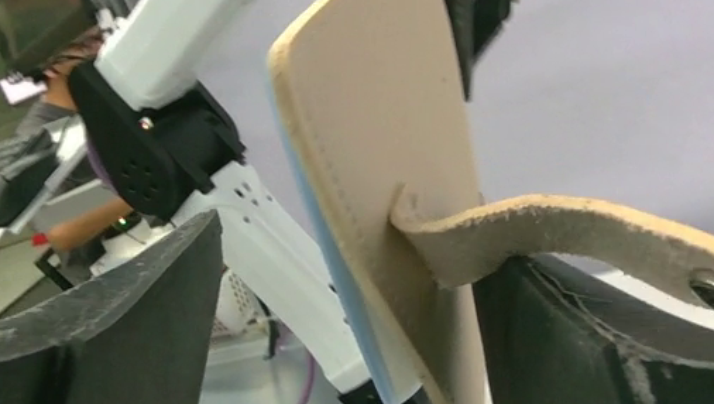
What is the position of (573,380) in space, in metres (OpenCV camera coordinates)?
(0.029, 0.023, 0.083)

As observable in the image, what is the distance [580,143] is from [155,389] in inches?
27.09

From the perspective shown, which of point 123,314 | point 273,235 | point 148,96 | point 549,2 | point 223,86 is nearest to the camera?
point 123,314

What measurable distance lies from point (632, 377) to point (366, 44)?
0.068 meters

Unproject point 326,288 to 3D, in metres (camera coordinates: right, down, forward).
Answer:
(-0.023, 0.065, 0.472)

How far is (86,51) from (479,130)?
458 mm

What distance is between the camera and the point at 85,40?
0.633 meters

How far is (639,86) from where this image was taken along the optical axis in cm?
67.4

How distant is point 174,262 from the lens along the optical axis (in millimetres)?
110

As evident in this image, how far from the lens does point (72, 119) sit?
677mm

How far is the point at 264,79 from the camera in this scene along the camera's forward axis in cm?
76.0

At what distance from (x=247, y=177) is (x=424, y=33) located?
0.368 meters

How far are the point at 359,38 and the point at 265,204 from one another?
0.383m

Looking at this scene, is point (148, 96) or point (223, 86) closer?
point (148, 96)

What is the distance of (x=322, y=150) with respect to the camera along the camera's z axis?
0.095m

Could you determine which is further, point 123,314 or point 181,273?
point 181,273

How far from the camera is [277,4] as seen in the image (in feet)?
2.339

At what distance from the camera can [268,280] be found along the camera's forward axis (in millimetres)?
474

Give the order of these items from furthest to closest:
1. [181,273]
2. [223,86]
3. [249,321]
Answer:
[249,321], [223,86], [181,273]

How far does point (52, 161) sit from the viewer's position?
60.6cm

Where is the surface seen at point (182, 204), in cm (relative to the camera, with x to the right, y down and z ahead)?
(-13.0, 0.1, 45.4)

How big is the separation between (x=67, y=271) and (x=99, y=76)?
123.9cm

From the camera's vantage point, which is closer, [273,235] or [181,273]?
[181,273]
